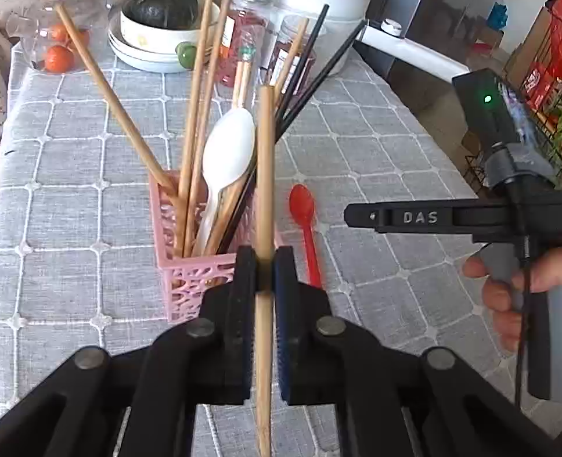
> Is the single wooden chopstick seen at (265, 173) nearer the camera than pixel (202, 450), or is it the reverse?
single wooden chopstick seen at (265, 173)
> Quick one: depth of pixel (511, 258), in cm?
18.2
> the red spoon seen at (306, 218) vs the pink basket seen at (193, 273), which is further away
red spoon
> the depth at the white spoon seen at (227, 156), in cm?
22.2
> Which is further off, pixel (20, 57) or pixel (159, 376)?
pixel (20, 57)
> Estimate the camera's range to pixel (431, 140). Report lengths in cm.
52.4
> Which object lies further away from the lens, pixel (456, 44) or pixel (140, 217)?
pixel (456, 44)
